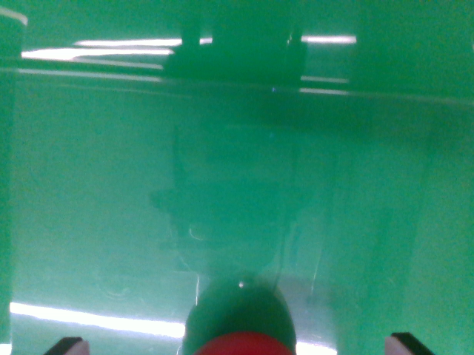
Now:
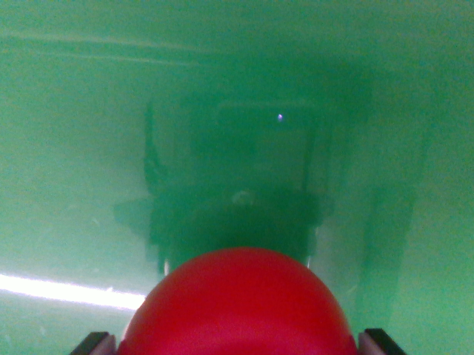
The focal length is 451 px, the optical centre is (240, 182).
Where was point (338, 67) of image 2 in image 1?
[310, 195]
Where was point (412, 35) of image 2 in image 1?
[360, 173]
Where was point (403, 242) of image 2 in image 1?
[360, 313]
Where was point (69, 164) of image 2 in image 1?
[127, 262]
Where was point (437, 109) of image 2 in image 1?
[379, 222]
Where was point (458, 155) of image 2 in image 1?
[395, 253]
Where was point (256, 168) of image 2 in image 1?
[255, 262]
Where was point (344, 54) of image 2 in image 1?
[314, 186]
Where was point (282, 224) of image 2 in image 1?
[274, 301]
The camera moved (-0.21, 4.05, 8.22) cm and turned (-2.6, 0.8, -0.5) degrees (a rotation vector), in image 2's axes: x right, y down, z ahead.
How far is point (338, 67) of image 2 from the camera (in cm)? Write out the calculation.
In image 1: (310, 195)
Lens distortion: small
Corrected for the turn = (310, 195) rotated by (2.6, -0.8, 0.5) degrees = (304, 175)
Shift in y = 175 - 67 = 108 px
Pixels from centre = 175 - 182 = -7 px
Depth = (focal length · move down - pixels from centre · move ahead) / shift = (451 · 4.05 - (-7) · 8.22) / 108 = (1826.55 - (-57.54)) / 108 = 1884.09 / 108 = 17.4 cm
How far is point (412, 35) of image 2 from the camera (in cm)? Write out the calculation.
In image 1: (360, 173)
Lens distortion: small
Corrected for the turn = (360, 173) rotated by (2.6, -0.8, 0.5) degrees = (354, 154)
Shift in y = 154 - 35 = 119 px
Pixels from centre = 154 - 182 = -28 px
Depth = (focal length · move down - pixels from centre · move ahead) / shift = (451 · 4.05 - (-28) · 8.22) / 119 = (1826.55 - (-230.16)) / 119 = 2056.71 / 119 = 17.3 cm
